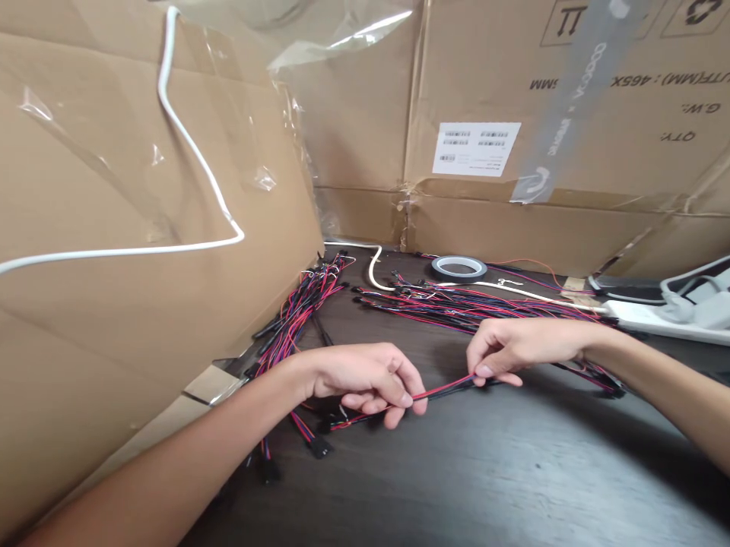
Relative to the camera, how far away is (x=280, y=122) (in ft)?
1.005

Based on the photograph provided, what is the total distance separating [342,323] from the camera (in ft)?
1.169

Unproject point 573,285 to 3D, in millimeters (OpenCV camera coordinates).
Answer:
(383, 28, 412)

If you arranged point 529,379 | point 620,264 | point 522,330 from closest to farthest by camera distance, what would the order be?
point 522,330, point 529,379, point 620,264

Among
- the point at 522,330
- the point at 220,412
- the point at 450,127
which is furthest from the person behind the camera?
the point at 450,127

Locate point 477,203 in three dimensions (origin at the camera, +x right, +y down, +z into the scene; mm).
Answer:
(182, -150, 374)

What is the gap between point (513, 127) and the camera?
28.8 cm

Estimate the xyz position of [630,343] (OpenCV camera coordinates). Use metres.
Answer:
(0.219, 0.077, 0.182)

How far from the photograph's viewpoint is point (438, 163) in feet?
1.150

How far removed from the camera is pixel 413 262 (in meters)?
0.497

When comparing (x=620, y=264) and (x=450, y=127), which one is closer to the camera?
(x=450, y=127)

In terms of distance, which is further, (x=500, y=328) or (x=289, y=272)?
(x=289, y=272)

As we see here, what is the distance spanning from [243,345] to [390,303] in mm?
213

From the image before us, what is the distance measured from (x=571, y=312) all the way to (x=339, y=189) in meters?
0.463

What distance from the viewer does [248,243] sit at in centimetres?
28.9

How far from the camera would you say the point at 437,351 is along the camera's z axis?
308mm

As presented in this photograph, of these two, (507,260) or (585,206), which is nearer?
(585,206)

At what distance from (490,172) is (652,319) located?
0.353 meters

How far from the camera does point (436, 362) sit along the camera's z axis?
297mm

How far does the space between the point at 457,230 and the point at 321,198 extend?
0.277m

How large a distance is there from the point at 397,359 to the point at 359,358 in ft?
0.159

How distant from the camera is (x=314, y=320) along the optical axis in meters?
0.369

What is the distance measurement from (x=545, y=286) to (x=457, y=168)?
1.017 feet
